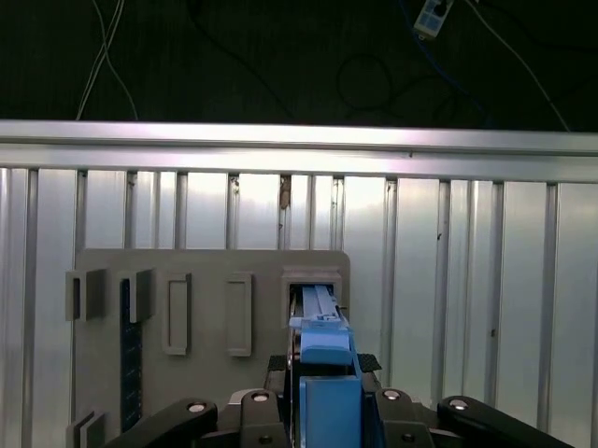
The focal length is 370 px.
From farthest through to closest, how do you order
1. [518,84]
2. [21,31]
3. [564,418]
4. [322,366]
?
[21,31] > [518,84] > [564,418] > [322,366]

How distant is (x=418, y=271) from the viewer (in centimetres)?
27.9

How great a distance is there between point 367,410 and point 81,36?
1.387 meters

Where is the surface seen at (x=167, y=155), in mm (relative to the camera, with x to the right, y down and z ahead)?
(-100, -56, 286)

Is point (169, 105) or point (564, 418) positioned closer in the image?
point (564, 418)

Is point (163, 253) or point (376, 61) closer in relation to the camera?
point (163, 253)

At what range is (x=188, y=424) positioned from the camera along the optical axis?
102 mm

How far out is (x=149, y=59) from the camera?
3.690ft

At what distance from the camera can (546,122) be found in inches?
42.14

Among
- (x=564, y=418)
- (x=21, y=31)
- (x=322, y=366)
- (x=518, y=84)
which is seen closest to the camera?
(x=322, y=366)

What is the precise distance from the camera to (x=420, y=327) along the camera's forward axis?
0.915 feet

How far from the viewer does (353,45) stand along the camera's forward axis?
3.578 feet

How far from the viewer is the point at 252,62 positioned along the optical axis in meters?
1.107

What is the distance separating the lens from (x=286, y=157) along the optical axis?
282 mm

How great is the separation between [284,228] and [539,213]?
191 mm

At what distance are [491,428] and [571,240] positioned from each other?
0.235 m

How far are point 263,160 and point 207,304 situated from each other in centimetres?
11.6

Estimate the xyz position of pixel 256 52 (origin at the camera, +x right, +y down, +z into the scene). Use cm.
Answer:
(-12.1, -52.6, 110.6)

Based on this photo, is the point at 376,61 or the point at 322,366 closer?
the point at 322,366

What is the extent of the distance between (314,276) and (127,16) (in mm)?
1241

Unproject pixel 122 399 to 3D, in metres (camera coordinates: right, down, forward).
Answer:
(-0.118, 0.117, 0.250)

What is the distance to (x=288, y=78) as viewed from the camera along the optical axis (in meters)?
1.102

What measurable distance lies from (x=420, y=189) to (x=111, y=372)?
0.271m
